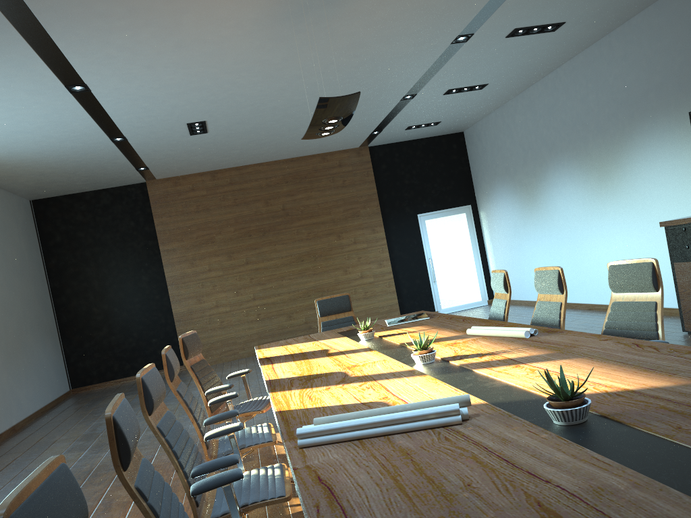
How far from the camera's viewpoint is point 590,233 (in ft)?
29.5

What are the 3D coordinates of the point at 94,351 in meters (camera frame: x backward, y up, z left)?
(-11.33, -1.22, 4.75)

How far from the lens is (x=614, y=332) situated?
3.81 metres

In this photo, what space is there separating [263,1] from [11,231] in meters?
7.01

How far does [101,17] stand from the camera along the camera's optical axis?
4.72 m

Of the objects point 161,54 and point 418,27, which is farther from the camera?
point 418,27

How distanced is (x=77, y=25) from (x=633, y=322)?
15.4 ft

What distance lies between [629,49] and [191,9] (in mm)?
5465

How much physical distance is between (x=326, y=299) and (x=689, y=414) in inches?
194

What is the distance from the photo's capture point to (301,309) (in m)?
11.9

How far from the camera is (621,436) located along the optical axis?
1722mm

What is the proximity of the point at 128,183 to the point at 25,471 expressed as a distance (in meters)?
6.56

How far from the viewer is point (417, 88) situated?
28.2 feet

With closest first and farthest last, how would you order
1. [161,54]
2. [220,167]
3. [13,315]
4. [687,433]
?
[687,433] → [161,54] → [13,315] → [220,167]

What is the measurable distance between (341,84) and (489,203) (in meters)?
5.40

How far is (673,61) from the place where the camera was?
6.79 m

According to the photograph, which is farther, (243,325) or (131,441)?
(243,325)

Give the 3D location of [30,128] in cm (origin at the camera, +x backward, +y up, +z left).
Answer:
(-706, 187, 372)

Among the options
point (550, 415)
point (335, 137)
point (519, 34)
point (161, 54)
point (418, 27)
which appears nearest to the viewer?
point (550, 415)

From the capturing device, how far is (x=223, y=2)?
4.87 meters

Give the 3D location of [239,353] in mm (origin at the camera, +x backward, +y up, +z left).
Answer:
(-11724, -1304, 2071)

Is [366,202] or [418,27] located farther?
[366,202]

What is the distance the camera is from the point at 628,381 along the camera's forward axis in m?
2.24
